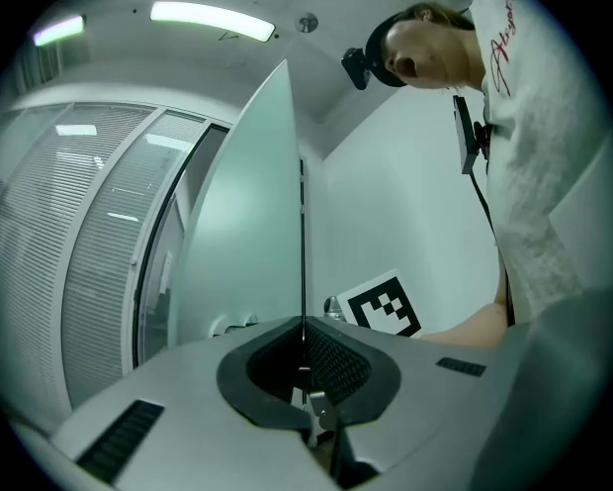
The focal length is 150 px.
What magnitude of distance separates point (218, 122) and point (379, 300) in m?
1.505

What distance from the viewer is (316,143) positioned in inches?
62.98

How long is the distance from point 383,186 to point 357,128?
2.488 ft

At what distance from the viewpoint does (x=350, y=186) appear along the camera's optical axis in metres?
1.077

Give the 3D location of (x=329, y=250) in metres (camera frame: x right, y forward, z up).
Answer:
(0.172, 1.096, -0.040)

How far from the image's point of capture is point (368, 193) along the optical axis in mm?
924

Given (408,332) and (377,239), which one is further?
(377,239)

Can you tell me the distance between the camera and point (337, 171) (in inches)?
48.97

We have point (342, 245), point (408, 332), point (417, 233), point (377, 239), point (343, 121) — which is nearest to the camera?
point (408, 332)

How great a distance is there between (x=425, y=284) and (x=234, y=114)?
1.858 meters

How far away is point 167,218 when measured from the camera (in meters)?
0.565

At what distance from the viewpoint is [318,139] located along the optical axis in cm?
167.7

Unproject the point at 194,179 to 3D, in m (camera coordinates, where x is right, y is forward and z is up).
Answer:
(-0.649, 0.700, 0.384)

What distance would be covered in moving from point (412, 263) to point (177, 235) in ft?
3.699

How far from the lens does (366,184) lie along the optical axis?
95.2cm

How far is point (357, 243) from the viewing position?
3.037 feet

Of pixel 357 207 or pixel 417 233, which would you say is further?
pixel 357 207

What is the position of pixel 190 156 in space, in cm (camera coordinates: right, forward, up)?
(-72.3, 70.6, 55.7)

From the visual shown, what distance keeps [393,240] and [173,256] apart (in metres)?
1.084

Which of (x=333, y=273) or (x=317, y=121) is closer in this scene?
(x=333, y=273)

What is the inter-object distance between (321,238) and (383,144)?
819 millimetres

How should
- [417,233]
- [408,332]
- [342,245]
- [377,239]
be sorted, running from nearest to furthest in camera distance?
[408,332], [417,233], [377,239], [342,245]

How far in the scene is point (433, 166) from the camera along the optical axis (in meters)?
0.581
